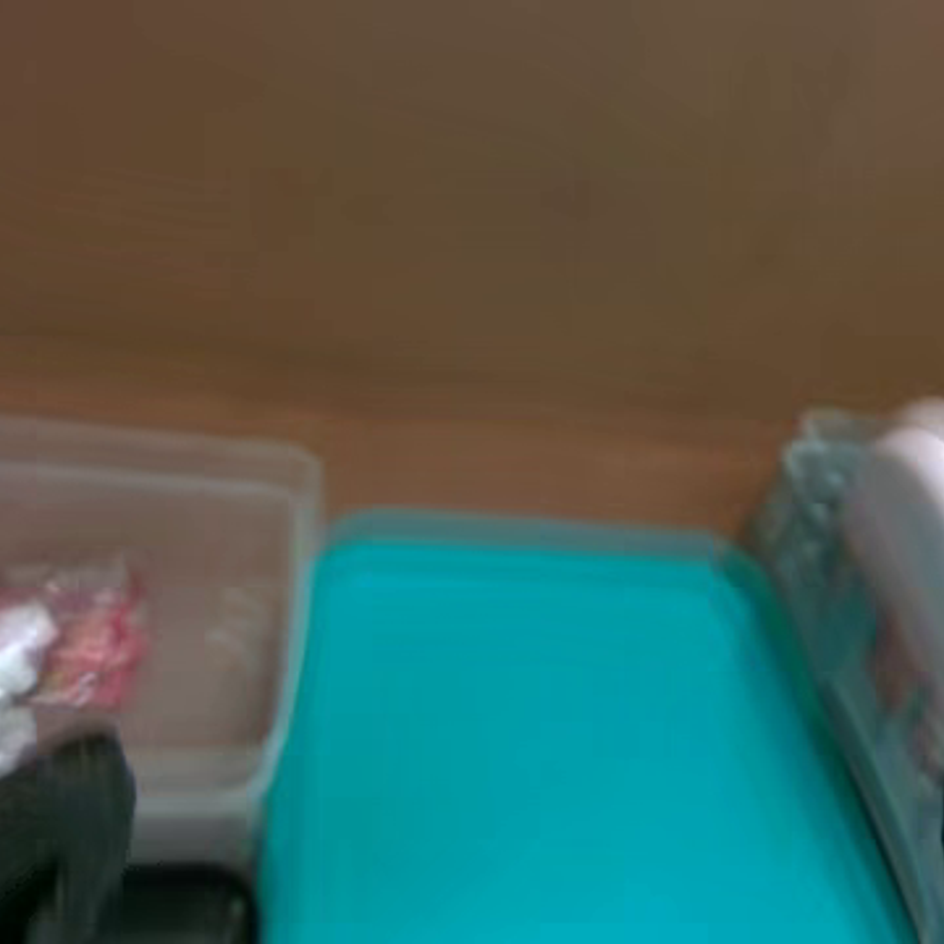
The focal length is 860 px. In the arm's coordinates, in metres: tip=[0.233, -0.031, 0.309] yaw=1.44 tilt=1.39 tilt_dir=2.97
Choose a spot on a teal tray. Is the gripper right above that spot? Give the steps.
Teal tray: at (567, 777)
Where the gripper would land: below the picture
Error right in the picture ≈ 0.088 m
Error up in the picture ≈ 0.218 m
Picture right, in the arm's axes = (cos(yaw), sin(yaw)) = (cos(1.44), sin(1.44)) = (0.130, 0.991)
Picture up, in the arm's axes = (-sin(yaw), cos(yaw)) = (-0.991, 0.130)
Move = error right × picture right + error up × picture up = 0.088 × (0.130, 0.991) + 0.218 × (-0.991, 0.130) = (-0.205, 0.116) m
Target = tip + move = (0.233, -0.031) + (-0.205, 0.116) = (0.028, 0.085) m
Length of the move = √((-0.205)² + 0.116²) = 0.236 m
Lined up (within 0.02 m)? 0.236 ≥ 0.02, so no
